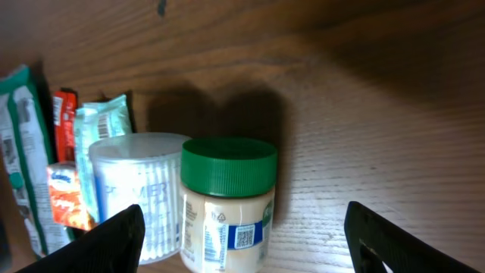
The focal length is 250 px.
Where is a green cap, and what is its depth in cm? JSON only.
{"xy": [228, 169], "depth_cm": 14.2}
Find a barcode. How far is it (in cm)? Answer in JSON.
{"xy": [245, 231], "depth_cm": 15.1}
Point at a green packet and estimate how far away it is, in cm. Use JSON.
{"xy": [24, 136], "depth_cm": 31.4}
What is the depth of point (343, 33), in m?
0.16
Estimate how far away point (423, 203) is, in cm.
15.6
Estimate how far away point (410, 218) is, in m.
0.16
